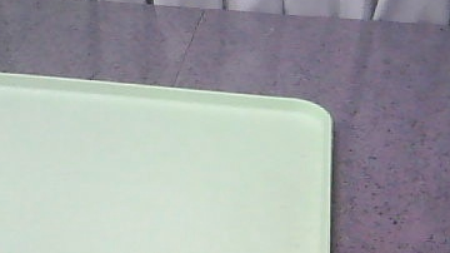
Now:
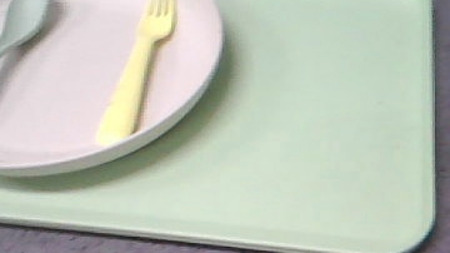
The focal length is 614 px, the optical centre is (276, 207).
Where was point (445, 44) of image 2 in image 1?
[344, 159]
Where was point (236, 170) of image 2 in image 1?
out of view
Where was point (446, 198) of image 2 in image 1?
out of view
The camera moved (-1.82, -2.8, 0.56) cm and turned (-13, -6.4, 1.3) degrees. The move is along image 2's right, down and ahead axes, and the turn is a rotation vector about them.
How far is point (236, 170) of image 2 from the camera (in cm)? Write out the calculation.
Same point in image 1: out of view, so can't triangulate
Depth ≈ 37.6 cm
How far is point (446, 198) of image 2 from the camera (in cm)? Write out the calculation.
Same point in image 1: out of view, so can't triangulate
Depth ≈ 35.5 cm
